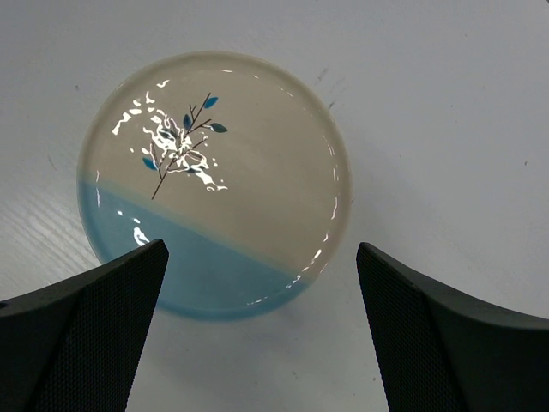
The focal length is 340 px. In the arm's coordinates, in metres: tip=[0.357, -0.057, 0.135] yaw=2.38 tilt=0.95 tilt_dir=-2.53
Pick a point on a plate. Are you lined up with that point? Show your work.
Plate: pixel (212, 154)
Going straight down, the gripper lands at: (225, 236)
Offset right in the image ≈ -0.013 m
Offset up in the image ≈ 0.063 m
Image right, in the arm's axes = (cos(yaw), sin(yaw)) = (cos(2.38), sin(2.38)) = (-0.724, 0.690)
Image up, in the arm's axes = (-sin(yaw), cos(yaw)) = (-0.690, -0.724)
Move = offset right × image right + offset up × image up = -0.013 × (-0.724, 0.690) + 0.063 × (-0.690, -0.724) = (-0.034, -0.055) m
Target = tip + move = (0.357, -0.057) + (-0.034, -0.055) = (0.323, -0.112) m
Distance to move = √((-0.034)² + (-0.055)²) = 0.065 m
Lined up (within 0.02 m)? 0.065 ≥ 0.02, so no
